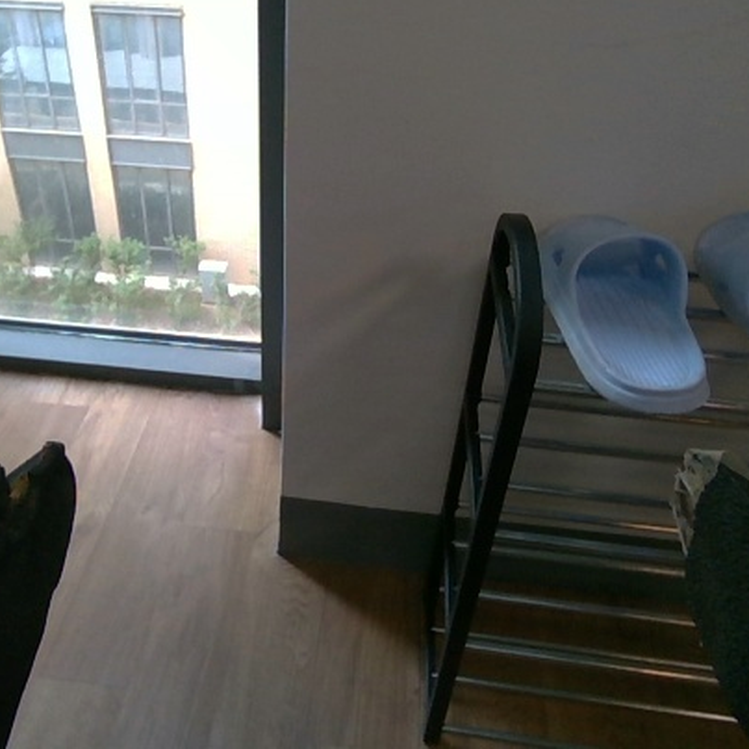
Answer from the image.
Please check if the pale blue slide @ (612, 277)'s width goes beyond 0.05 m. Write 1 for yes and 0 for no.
1

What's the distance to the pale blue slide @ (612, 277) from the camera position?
Depth: 52.2 cm.

